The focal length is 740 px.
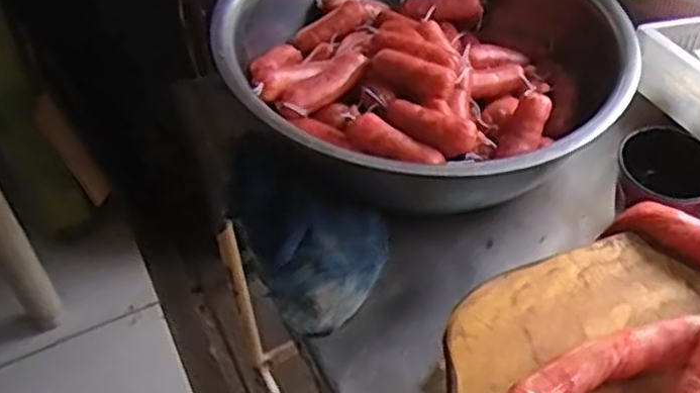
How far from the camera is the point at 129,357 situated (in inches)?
53.40

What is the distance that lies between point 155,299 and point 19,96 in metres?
0.414

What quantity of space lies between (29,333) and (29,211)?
21.5cm

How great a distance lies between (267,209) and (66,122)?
821mm

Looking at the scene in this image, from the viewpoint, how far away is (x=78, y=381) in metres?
1.341

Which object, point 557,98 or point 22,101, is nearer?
point 557,98

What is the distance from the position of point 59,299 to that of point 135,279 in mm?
124

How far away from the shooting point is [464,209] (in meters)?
0.650

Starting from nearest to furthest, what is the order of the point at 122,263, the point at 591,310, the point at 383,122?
1. the point at 591,310
2. the point at 383,122
3. the point at 122,263

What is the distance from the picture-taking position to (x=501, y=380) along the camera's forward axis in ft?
1.469

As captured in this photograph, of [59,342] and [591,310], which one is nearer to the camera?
[591,310]

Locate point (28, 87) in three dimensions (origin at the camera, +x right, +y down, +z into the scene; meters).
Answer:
(-0.520, -0.184, 1.300)

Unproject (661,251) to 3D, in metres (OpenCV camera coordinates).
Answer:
(0.223, 0.040, 0.505)

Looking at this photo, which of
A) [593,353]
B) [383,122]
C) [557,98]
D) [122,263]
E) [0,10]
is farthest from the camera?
[122,263]

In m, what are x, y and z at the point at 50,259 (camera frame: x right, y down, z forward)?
(-0.538, 0.109, 1.469)

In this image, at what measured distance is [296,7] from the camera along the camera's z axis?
75.9 cm

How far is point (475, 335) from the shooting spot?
466mm

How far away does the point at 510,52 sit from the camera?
2.368ft

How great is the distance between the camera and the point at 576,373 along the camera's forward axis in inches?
16.69

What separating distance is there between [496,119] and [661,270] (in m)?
0.188

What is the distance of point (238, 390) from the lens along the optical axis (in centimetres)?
132.8

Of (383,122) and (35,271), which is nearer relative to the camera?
(383,122)

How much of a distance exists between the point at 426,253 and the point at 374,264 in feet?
0.157
